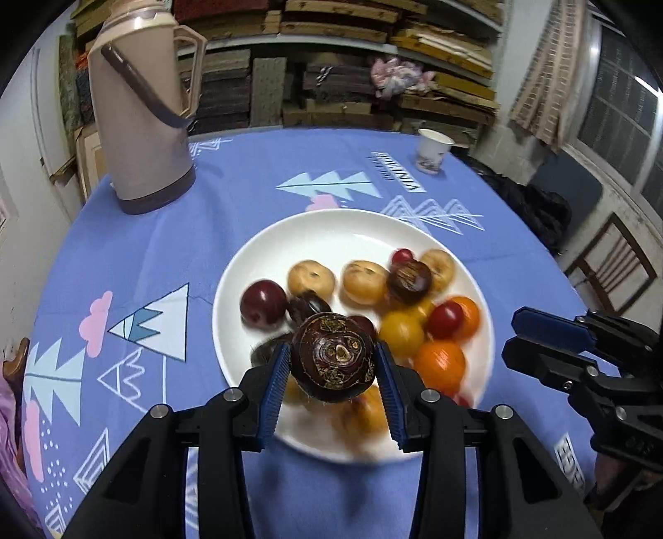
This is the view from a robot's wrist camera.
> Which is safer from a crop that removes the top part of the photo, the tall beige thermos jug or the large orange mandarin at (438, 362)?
the large orange mandarin
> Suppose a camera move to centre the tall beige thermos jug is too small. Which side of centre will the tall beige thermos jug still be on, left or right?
left
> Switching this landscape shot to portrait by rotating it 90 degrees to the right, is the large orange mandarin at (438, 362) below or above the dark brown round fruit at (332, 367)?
below
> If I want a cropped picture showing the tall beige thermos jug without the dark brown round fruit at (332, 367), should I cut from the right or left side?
right
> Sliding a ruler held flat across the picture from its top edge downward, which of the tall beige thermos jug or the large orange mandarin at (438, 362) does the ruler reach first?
the tall beige thermos jug
